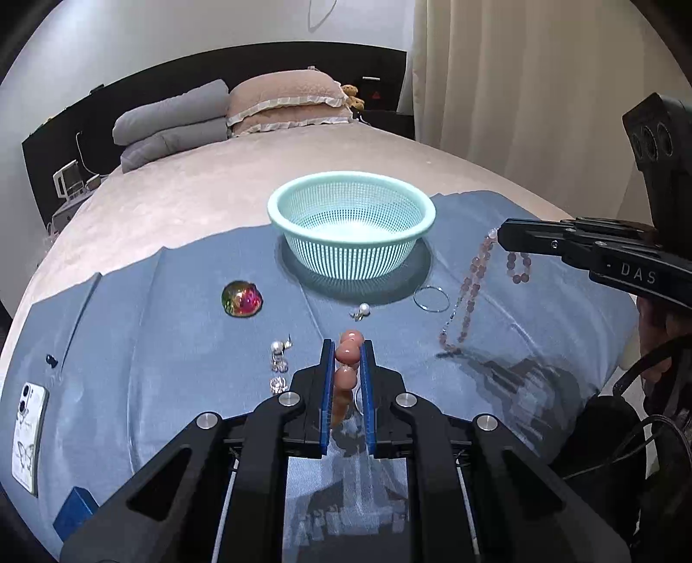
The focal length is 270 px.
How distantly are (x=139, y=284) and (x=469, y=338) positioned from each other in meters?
0.423

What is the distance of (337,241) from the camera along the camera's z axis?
0.795 feet

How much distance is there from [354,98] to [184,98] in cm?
108.8

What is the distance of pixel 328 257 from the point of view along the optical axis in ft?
0.900

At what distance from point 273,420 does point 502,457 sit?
0.064 metres

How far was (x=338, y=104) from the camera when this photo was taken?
119.5 cm

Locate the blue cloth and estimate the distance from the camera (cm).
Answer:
(173, 329), 24.5 cm

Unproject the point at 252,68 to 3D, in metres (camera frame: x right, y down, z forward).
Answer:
(-0.561, -1.306, 1.152)

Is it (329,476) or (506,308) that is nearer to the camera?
(329,476)

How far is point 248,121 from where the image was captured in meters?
1.115

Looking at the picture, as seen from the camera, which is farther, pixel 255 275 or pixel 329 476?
pixel 255 275

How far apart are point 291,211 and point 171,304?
197 millimetres

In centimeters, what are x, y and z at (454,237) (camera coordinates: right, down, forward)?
(17.2, -7.3, 39.2)

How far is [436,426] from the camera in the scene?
6.4 cm

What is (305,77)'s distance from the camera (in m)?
1.114

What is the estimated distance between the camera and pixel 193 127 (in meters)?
0.959

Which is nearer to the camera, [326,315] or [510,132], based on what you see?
[326,315]

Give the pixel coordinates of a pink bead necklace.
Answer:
(469, 290)

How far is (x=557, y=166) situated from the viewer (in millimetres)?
815
